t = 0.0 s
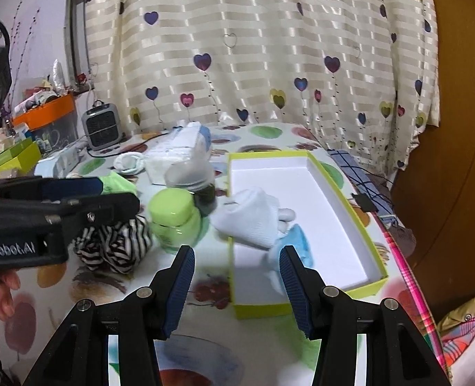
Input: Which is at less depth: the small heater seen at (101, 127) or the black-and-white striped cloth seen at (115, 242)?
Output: black-and-white striped cloth
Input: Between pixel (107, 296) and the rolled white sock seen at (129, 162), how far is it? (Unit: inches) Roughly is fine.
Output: 11
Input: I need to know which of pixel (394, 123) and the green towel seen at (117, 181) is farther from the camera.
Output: pixel (394, 123)
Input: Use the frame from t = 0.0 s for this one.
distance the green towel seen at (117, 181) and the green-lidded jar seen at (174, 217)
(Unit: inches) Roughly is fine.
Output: 7
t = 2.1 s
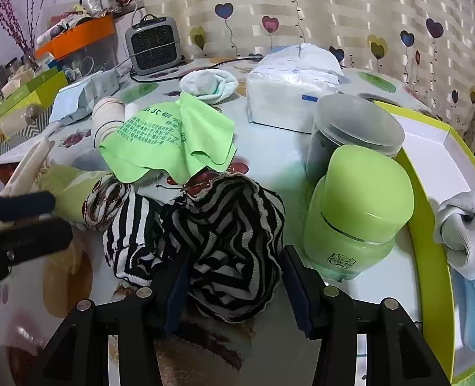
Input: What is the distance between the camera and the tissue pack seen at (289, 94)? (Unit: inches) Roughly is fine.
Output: 7
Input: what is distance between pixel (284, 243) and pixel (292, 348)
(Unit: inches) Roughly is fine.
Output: 3
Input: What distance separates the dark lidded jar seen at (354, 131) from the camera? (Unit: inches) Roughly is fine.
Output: 4
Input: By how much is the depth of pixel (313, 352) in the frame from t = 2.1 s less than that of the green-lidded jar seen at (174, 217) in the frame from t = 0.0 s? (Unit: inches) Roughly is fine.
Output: 5
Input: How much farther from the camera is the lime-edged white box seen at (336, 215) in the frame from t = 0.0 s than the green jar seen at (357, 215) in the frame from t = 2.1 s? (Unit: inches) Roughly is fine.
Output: 8
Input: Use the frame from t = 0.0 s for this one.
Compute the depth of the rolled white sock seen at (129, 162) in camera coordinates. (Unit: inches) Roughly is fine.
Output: 15
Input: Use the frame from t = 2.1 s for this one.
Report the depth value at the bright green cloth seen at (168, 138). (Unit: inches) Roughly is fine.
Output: 6
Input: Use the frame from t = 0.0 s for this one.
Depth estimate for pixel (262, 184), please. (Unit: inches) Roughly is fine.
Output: 14
